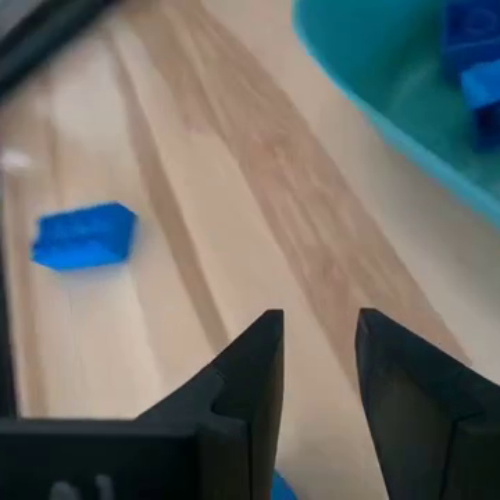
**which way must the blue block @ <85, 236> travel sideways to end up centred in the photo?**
Right.

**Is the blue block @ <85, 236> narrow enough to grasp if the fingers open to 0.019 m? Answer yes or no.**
No.

